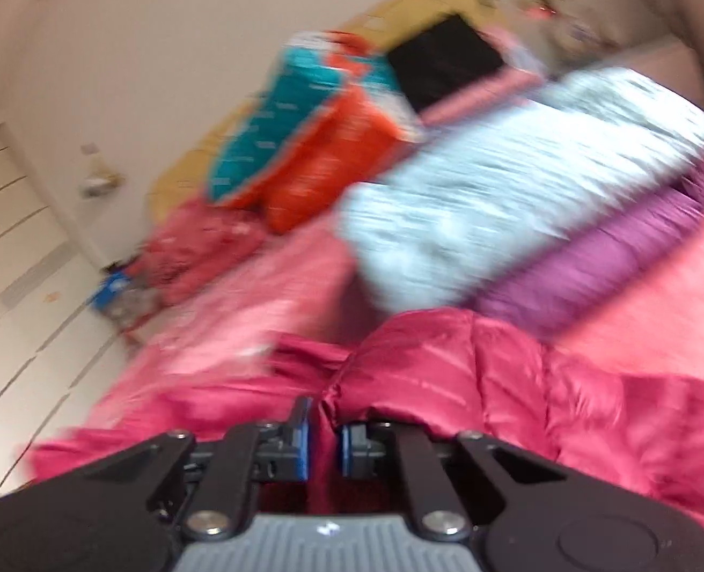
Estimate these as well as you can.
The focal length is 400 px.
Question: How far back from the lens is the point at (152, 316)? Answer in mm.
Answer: The camera is 1931 mm from the point at (152, 316).

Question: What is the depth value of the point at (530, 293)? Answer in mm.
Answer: Estimated at 311 mm.

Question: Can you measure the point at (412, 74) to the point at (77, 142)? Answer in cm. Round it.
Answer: Roughly 199 cm in a straight line.

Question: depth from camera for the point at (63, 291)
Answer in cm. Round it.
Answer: The camera is 201 cm from the point at (63, 291).

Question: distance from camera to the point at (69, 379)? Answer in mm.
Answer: The depth is 1833 mm.

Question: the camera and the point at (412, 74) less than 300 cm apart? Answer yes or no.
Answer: yes

